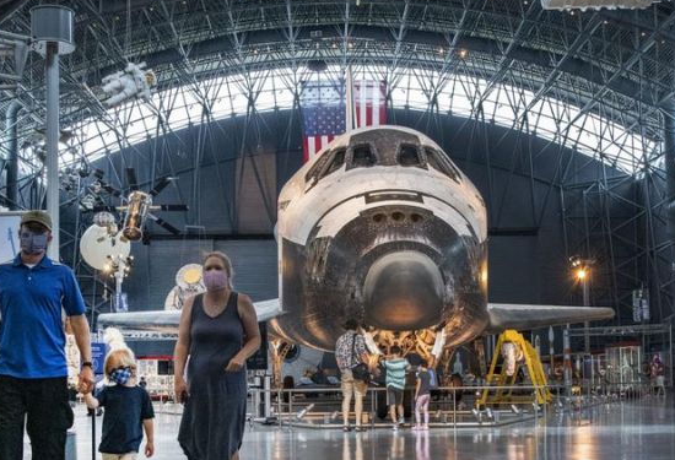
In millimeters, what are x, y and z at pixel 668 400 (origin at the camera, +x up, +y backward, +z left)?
(-3496, -22002, -6777)

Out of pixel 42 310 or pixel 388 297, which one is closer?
pixel 42 310

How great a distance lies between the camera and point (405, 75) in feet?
144

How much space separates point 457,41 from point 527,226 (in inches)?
337

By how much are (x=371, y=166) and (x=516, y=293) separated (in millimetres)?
32097

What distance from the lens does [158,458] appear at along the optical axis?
8503 mm

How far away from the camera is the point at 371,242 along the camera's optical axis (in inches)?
428

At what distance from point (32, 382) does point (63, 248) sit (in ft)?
132

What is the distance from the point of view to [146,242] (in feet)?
121

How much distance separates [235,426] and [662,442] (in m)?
5.49

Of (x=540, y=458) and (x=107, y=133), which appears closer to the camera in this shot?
(x=540, y=458)

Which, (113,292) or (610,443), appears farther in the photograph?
(113,292)

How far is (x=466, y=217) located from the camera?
11404mm

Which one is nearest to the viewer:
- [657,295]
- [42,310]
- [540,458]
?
[42,310]

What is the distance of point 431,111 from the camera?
42.9 meters

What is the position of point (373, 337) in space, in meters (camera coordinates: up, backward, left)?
(-1.24, -12.46, -0.42)

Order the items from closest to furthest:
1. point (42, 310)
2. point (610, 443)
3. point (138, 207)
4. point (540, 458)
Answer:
point (42, 310) < point (540, 458) < point (610, 443) < point (138, 207)

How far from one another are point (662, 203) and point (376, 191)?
30422 mm

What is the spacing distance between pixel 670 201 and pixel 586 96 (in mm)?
6844

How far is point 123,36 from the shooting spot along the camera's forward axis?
36856 mm

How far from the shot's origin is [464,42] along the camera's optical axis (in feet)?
133

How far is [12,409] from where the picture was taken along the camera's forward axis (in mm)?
4702

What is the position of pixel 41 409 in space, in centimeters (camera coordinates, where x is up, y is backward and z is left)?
(-78, -475, 128)
